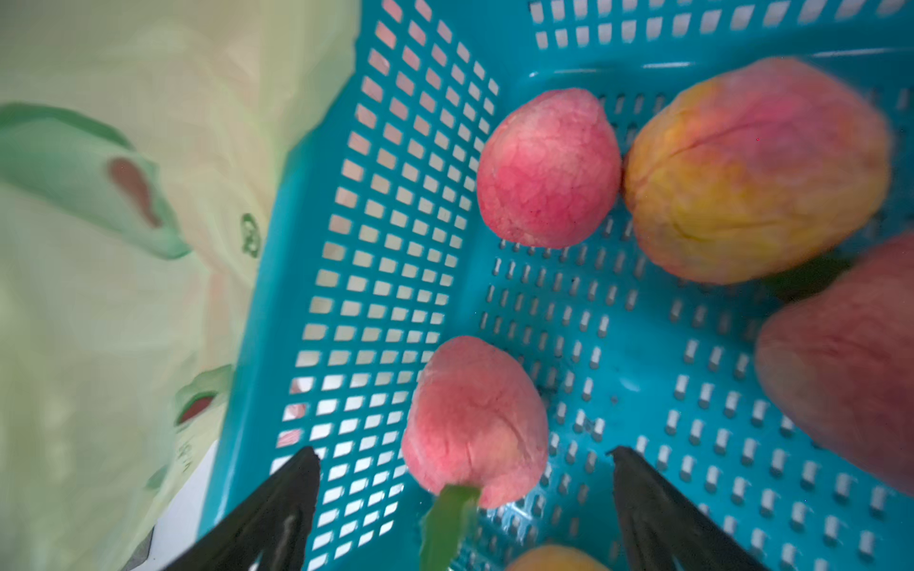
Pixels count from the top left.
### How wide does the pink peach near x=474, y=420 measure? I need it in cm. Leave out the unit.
5.8

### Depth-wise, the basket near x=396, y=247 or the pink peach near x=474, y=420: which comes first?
pink peach

